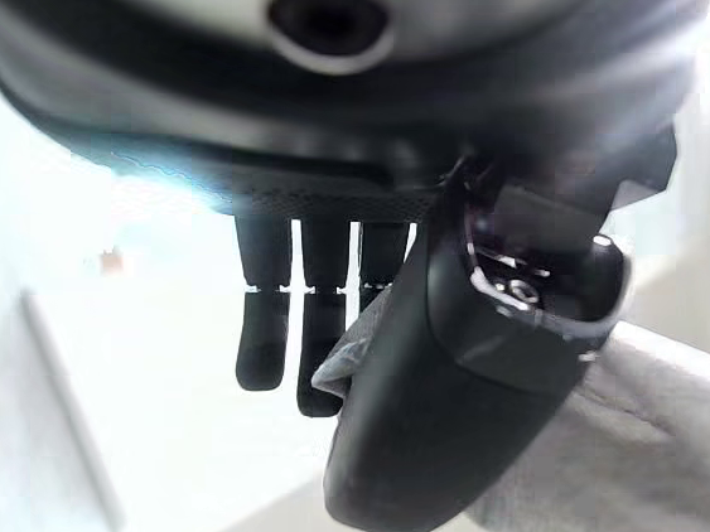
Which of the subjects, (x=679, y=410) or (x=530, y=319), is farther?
(x=679, y=410)

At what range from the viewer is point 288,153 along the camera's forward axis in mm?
64

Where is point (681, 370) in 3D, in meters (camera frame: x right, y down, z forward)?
(0.074, 0.023, 0.082)

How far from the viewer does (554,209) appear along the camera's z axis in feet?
0.197

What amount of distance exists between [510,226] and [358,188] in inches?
1.08

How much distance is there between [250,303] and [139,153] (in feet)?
0.265

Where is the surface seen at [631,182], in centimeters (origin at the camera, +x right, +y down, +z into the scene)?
(4.6, -1.4, 6.3)

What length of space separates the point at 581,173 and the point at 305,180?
0.047 m

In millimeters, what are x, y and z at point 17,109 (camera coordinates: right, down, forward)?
(-50, -23, 59)

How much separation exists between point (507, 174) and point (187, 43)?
0.157 feet

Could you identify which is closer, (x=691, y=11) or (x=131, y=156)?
(x=691, y=11)

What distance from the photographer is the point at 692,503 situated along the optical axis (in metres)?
0.075

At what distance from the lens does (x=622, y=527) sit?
0.253 feet

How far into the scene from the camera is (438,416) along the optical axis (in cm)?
6.2

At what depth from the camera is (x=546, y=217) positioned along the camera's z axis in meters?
0.060

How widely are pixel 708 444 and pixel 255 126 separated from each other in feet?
0.350

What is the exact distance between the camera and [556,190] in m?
0.061

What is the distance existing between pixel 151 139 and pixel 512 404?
7.0cm

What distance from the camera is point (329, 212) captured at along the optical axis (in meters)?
0.085

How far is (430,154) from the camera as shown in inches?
2.44
